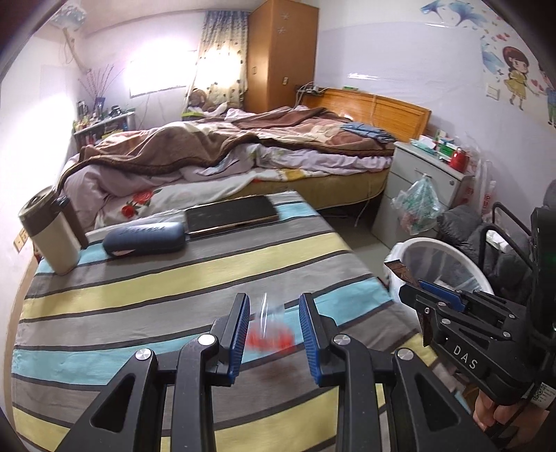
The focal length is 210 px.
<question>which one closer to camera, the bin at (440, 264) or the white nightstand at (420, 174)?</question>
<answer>The bin, by the look of it.</answer>
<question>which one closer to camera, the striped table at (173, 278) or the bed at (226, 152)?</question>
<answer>The striped table, by the look of it.</answer>
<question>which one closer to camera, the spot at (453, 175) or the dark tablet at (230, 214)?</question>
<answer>The dark tablet at (230, 214), by the look of it.</answer>
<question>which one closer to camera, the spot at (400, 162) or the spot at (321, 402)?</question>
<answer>The spot at (321, 402), by the look of it.</answer>
